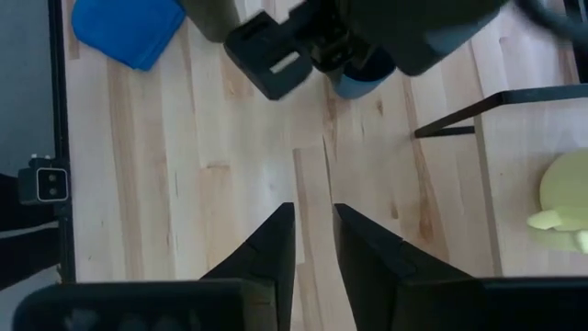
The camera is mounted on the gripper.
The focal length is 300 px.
Can you tell me how I should move the hand, sideways, vertically and forward or back, to get to the blue cup at (356, 82)?
A) 58 millimeters left, 26 millimeters down, 240 millimeters forward
B) 58 millimeters right, 26 millimeters down, 240 millimeters forward
C) 58 millimeters right, 26 millimeters up, 240 millimeters forward
D) 58 millimeters left, 26 millimeters up, 240 millimeters forward
C
